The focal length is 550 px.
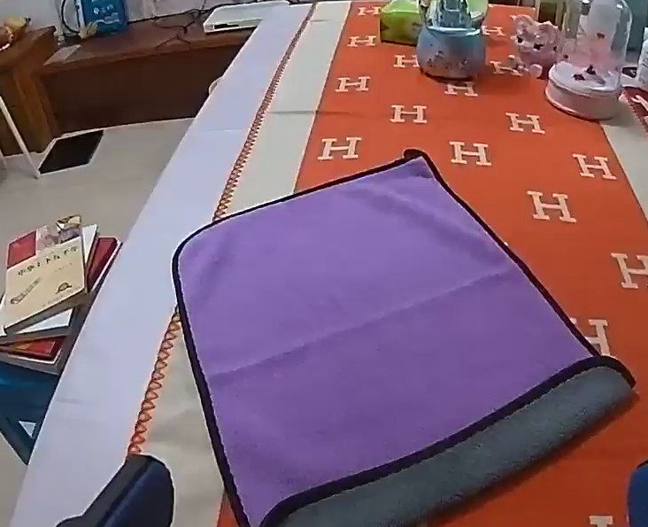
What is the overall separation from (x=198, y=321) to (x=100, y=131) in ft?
7.231

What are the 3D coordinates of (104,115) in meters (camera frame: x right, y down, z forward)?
(-1.015, -0.683, 2.302)

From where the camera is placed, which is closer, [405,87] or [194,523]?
[194,523]

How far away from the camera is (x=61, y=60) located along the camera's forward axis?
2141 millimetres

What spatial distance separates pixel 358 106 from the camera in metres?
0.698

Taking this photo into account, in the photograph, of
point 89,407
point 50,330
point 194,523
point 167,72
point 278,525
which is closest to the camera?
point 278,525

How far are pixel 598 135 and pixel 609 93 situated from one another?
0.225 ft

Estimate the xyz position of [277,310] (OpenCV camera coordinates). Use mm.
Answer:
(-38, 38, 447)

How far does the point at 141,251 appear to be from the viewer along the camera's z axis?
53.1 cm

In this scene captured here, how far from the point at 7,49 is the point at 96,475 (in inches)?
96.80

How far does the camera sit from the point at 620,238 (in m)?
0.483

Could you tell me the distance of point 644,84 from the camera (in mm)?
721

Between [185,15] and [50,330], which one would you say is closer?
[50,330]

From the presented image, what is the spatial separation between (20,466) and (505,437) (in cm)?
129.6

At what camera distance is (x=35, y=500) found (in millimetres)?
343

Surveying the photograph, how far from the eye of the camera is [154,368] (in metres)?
0.422

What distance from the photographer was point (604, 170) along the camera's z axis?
568 mm

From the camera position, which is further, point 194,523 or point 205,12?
point 205,12

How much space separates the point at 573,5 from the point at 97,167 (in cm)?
195.7

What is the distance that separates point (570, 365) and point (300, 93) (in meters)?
0.530

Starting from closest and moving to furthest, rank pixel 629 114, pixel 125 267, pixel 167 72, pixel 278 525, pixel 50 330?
pixel 278 525
pixel 125 267
pixel 629 114
pixel 50 330
pixel 167 72

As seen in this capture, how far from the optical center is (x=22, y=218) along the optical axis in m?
1.920

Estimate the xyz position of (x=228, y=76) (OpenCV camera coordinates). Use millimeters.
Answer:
(-154, -292, 812)
